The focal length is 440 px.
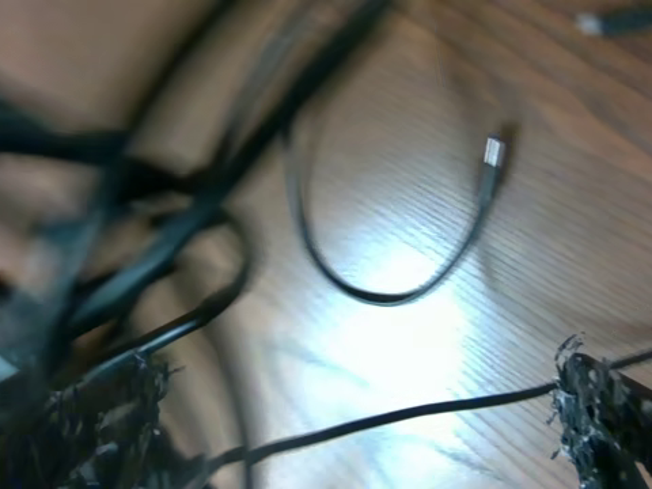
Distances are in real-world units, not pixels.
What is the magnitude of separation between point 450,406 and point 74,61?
395mm

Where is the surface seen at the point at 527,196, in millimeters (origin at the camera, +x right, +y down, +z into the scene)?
(102, -24, 218)

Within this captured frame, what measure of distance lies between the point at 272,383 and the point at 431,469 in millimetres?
127

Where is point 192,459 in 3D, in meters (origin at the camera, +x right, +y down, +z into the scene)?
(-0.121, 0.195, 0.403)

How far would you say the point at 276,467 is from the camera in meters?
0.35

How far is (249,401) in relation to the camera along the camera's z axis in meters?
0.35

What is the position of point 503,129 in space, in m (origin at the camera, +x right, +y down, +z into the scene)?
(0.089, -0.058, 0.217)

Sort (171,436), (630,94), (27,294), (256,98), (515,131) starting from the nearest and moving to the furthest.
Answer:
(630,94) → (515,131) → (256,98) → (171,436) → (27,294)

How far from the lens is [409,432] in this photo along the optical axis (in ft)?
0.92

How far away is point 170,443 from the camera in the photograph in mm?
415

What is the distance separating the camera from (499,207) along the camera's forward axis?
8.89 inches

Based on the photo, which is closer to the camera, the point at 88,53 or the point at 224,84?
the point at 224,84

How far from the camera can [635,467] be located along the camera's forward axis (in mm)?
79

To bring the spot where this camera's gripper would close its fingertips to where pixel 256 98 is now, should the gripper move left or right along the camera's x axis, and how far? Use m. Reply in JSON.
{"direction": "left", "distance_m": 0.049}

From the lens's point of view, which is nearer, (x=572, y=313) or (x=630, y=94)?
(x=630, y=94)

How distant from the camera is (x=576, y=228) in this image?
0.21 metres

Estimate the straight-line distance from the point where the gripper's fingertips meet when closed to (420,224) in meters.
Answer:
0.17

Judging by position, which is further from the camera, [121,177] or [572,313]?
[121,177]

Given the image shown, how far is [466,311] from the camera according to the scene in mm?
246

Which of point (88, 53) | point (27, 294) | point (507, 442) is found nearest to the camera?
point (507, 442)

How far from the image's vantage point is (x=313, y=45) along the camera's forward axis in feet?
0.85

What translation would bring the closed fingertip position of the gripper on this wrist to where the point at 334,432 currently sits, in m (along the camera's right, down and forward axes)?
(0.003, 0.099, 0.218)

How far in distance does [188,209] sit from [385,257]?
0.536ft

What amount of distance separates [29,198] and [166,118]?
0.22m

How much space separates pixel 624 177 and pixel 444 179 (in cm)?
8.3

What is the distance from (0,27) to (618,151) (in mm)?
512

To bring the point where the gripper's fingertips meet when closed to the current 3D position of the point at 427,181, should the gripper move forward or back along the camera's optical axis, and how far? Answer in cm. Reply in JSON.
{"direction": "forward", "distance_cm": 14.8}
